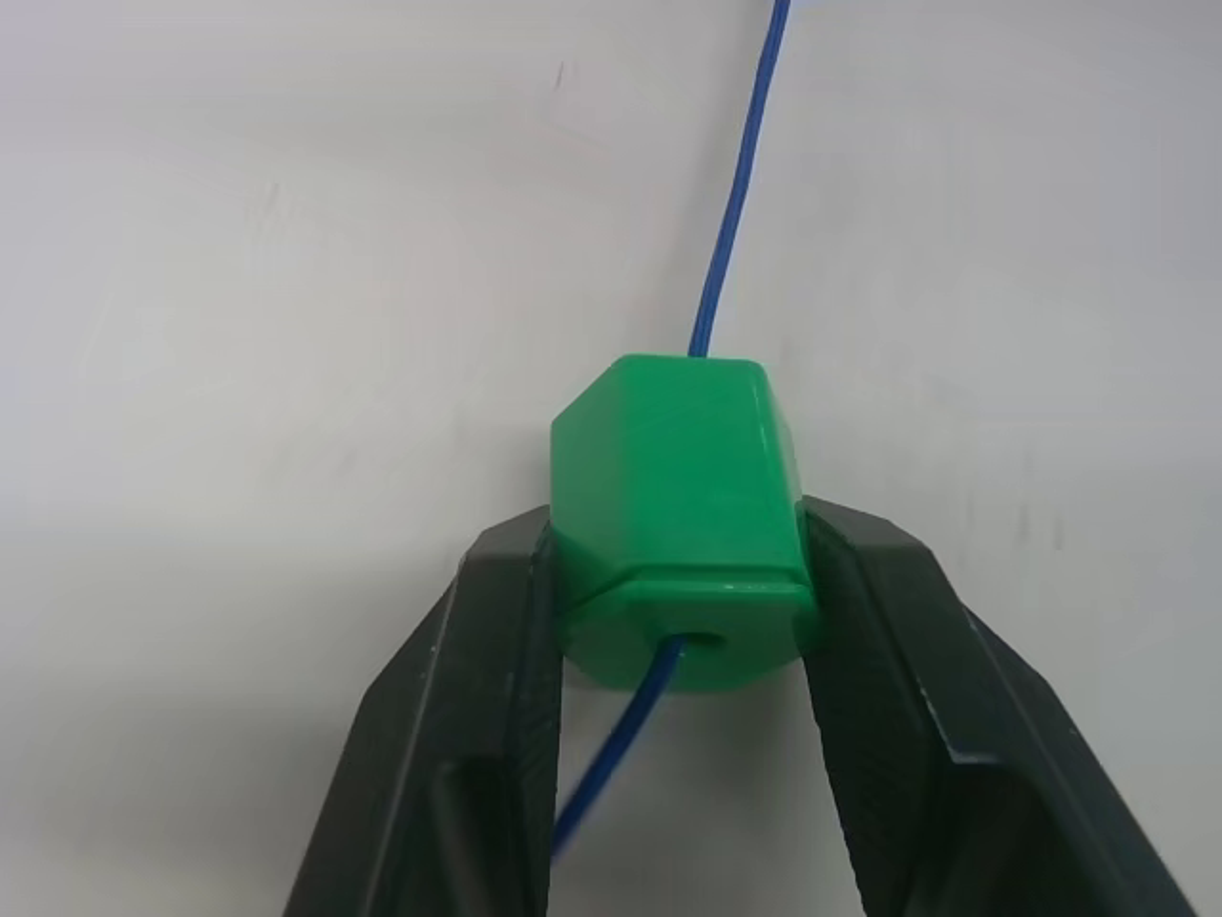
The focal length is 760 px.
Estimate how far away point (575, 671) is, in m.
0.095
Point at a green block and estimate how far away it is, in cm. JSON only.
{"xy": [676, 514], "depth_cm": 8.0}
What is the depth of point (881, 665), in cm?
6.5
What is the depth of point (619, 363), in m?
0.092
